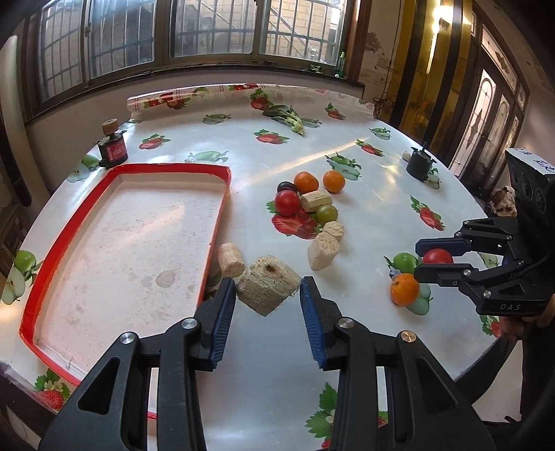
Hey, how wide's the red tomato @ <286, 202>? About 31 mm.
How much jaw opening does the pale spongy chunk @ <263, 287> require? About 31 mm.
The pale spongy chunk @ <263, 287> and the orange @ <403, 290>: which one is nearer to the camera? The pale spongy chunk.
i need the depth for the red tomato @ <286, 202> About 261 mm.
